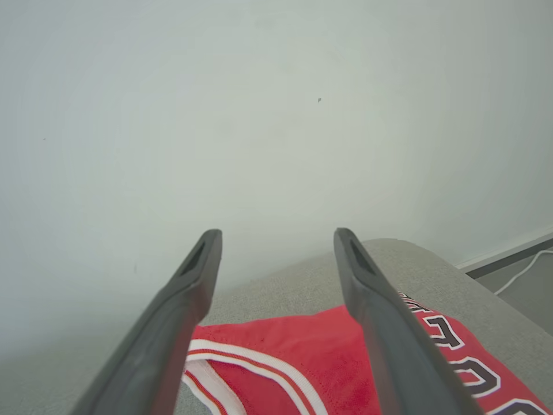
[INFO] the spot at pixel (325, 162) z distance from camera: 19.5in
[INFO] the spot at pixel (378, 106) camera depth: 18.6in
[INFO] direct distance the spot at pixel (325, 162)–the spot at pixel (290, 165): 2.5in
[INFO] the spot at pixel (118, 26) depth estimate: 14.3in
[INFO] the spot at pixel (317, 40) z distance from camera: 16.4in
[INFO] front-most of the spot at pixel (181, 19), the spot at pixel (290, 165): the spot at pixel (181, 19)
